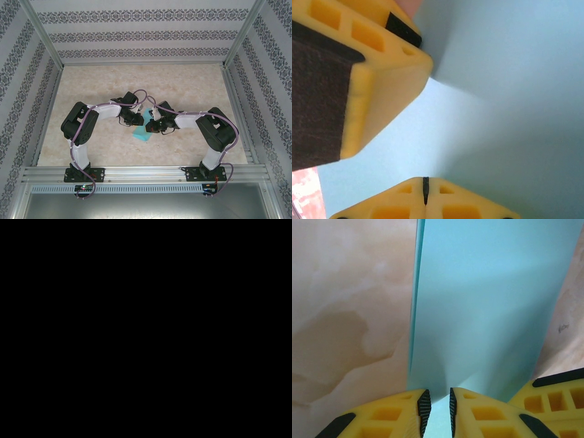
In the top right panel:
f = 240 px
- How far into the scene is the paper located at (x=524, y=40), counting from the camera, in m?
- It's 0.069 metres away.
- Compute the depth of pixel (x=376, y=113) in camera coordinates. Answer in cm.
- Approximately 6.6 centimetres.
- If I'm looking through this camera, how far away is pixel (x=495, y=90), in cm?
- Depth: 7.9 centimetres.
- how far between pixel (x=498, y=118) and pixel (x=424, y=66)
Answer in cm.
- About 2.9 centimetres apart.
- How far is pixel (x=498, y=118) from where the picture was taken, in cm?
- It's about 8.0 centimetres away.
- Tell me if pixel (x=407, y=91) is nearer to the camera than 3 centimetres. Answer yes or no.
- No
